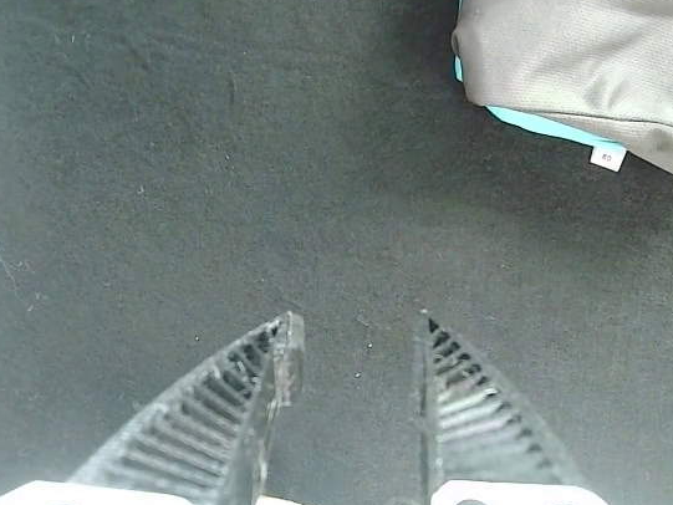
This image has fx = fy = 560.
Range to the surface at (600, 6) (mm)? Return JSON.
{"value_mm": 198}
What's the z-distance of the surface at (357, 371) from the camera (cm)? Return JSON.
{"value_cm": 27.0}
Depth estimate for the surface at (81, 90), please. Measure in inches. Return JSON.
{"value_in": 10.1}
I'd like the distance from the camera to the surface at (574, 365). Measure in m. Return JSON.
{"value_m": 0.277}
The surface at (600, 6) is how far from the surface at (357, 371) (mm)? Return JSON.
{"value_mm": 178}
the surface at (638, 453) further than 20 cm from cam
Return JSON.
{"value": true}
